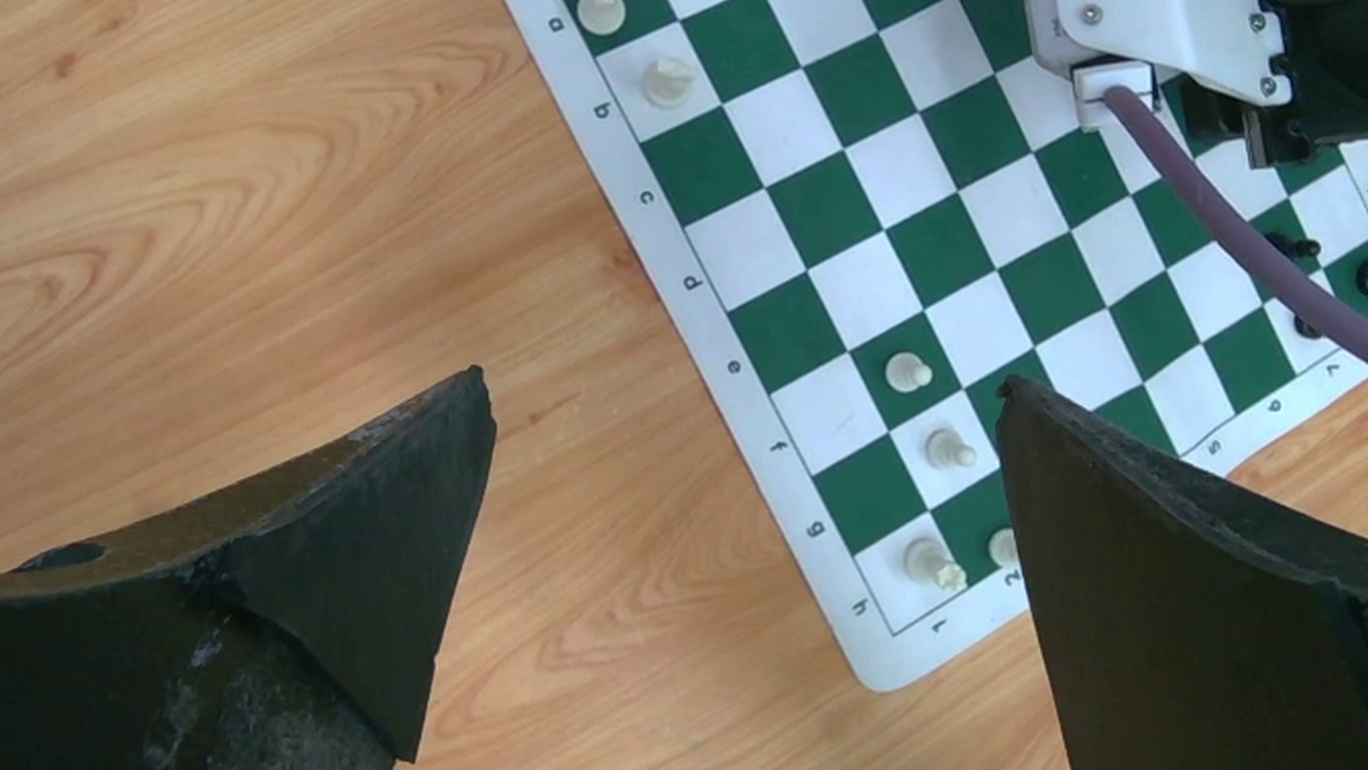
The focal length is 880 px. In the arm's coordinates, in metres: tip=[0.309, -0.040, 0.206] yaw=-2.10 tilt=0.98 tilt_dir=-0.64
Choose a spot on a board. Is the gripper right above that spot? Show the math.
Board: pixel (872, 200)
Spot straight below the gripper: (658, 374)
Offset right in the image ≈ 0.085 m
Offset up in the image ≈ 0.072 m
Image right, in the arm's axes = (cos(yaw), sin(yaw)) = (cos(-2.10), sin(-2.10)) = (-0.505, -0.863)
Image up, in the arm's axes = (-sin(yaw), cos(yaw)) = (0.863, -0.505)
Move = offset right * image right + offset up * image up = 0.085 * (-0.505, -0.863) + 0.072 * (0.863, -0.505) = (0.019, -0.110) m
New position = tip + move = (0.309, -0.040) + (0.019, -0.110) = (0.328, -0.150) m
Distance to move = sqrt(0.019^2 + (-0.110)^2) = 0.112 m
Lined up (within 0.02 m)? 0.112 >= 0.02, so no
